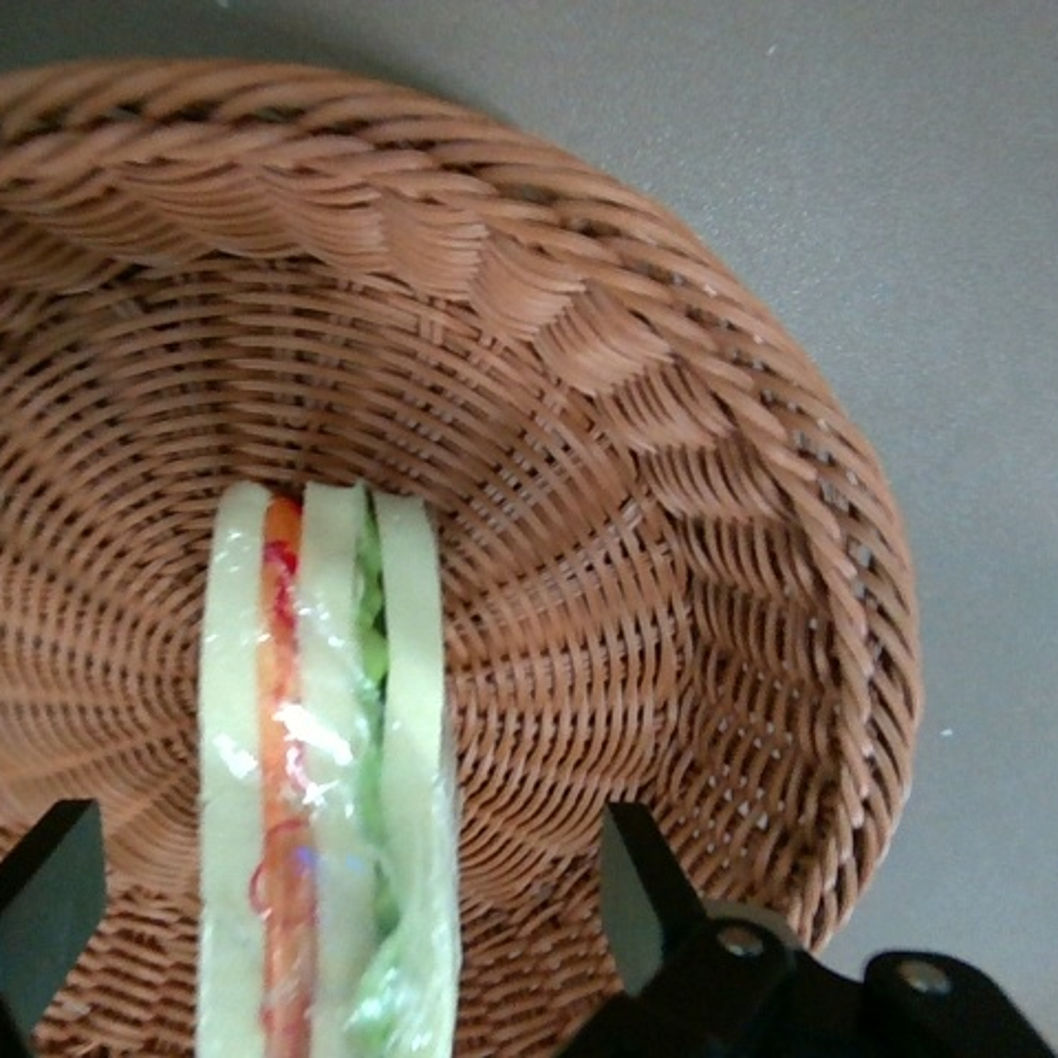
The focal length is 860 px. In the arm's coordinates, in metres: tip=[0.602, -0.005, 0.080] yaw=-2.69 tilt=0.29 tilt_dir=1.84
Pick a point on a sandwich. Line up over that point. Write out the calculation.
Sandwich: pixel (329, 772)
Where the gripper would land: (361, 800)
Error right in the picture ~ -0.007 m
Error up in the picture ~ 0.004 m
Picture right, in the arm's axes = (cos(yaw), sin(yaw)) = (cos(-2.69), sin(-2.69)) = (-0.900, -0.436)
Picture up, in the arm's axes = (-sin(yaw), cos(yaw)) = (0.436, -0.900)
Move = error right * picture right + error up * picture up = -0.007 * (-0.900, -0.436) + 0.004 * (0.436, -0.900) = (0.008, -0.001) m
New position = tip + move = (0.602, -0.005) + (0.008, -0.001) = (0.610, -0.006) m
Length of the move = sqrt(0.008**2 + (-0.001)**2) = 0.008 m
Lined up before moving (within 0.02 m)? 0.008 < 0.02, so yes
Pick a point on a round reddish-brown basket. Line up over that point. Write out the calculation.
Round reddish-brown basket: pixel (640, 400)
Where the gripper would land: (361, 800)
Error right in the picture ~ 0.055 m
Error up in the picture ~ 0.067 m
Picture right, in the arm's axes = (cos(yaw), sin(yaw)) = (cos(-2.69), sin(-2.69)) = (-0.900, -0.436)
Picture up, in the arm's axes = (-sin(yaw), cos(yaw)) = (0.436, -0.900)
Move = error right * picture right + error up * picture up = 0.055 * (-0.900, -0.436) + 0.067 * (0.436, -0.900) = (-0.020, -0.084) m
New position = tip + move = (0.602, -0.005) + (-0.020, -0.084) = (0.582, -0.089) m
Length of the move = sqrt((-0.020)**2 + (-0.084)**2) = 0.086 m
Lined up before moving (within 0.02 m)? 0.086 >= 0.02, so no
